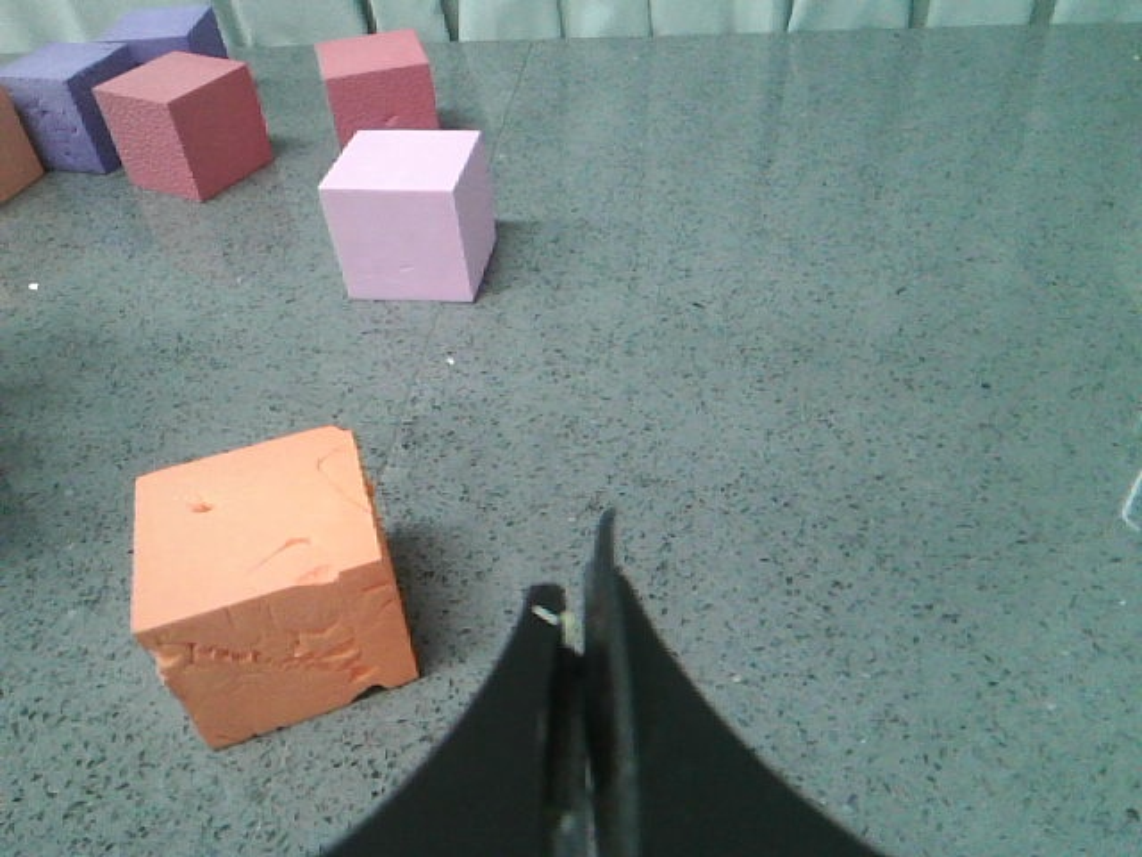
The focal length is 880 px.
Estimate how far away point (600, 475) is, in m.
0.334
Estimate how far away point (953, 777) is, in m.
0.242
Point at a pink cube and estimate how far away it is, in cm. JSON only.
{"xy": [405, 195], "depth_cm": 38.9}
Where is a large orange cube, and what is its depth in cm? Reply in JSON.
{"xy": [268, 615], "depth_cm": 23.3}
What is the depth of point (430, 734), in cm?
26.0
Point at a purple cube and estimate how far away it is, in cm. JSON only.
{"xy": [49, 81], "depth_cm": 51.4}
